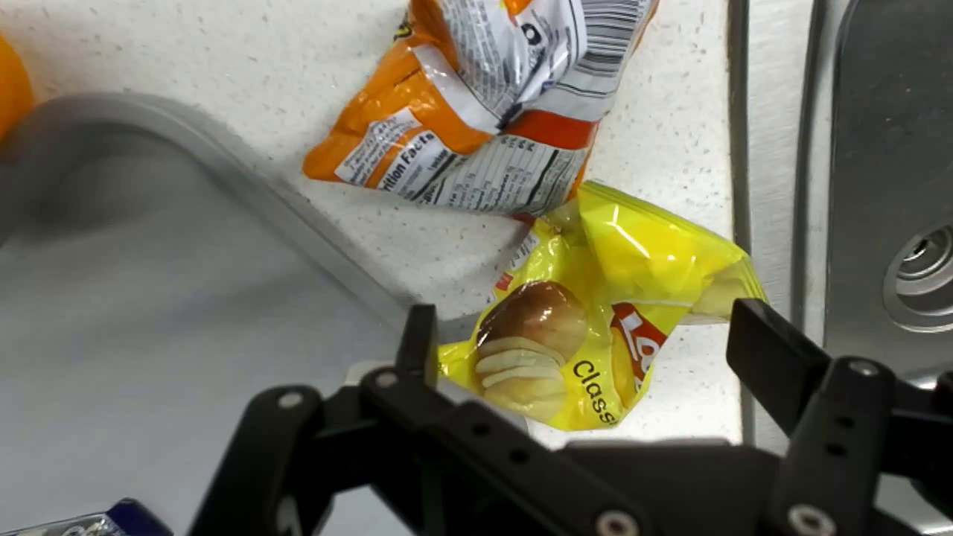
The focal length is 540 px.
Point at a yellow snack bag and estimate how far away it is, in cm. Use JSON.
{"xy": [540, 343], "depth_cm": 23.9}
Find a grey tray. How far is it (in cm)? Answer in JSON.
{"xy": [187, 300], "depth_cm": 28.0}
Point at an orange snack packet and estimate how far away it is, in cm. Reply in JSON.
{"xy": [464, 129], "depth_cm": 19.1}
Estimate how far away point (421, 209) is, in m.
0.263
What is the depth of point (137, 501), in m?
0.349
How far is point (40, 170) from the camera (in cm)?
23.7
